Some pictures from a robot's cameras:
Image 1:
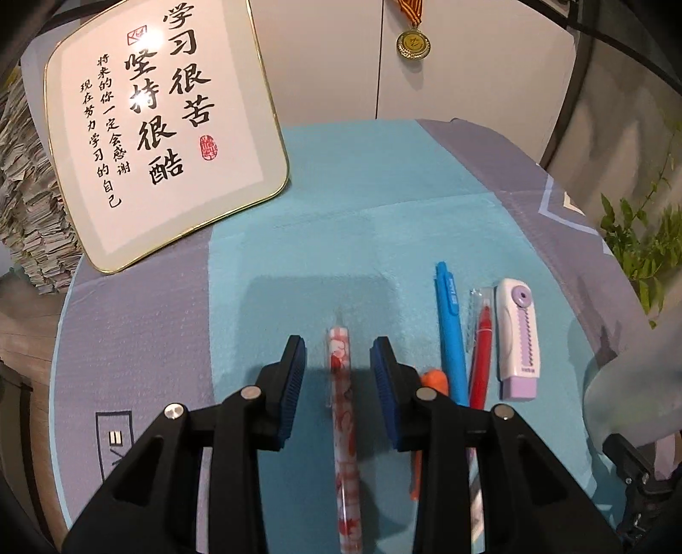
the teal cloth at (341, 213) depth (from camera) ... 19.2 centimeters
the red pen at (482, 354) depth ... 12.5 centimeters
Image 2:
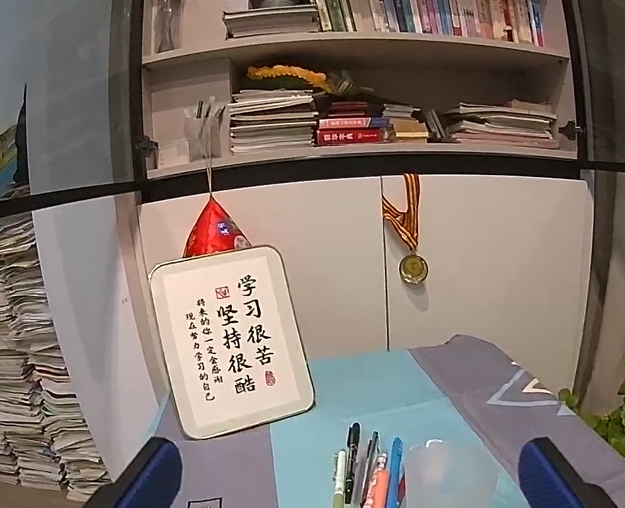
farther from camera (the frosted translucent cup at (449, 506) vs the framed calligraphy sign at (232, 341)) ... the framed calligraphy sign
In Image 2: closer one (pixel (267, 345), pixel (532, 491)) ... pixel (532, 491)
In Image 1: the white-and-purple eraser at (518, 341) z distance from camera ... 11.9 centimeters
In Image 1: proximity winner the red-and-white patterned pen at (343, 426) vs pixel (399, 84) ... the red-and-white patterned pen at (343, 426)
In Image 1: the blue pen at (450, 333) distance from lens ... 13.0 centimeters
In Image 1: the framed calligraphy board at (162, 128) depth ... 13.4 centimeters
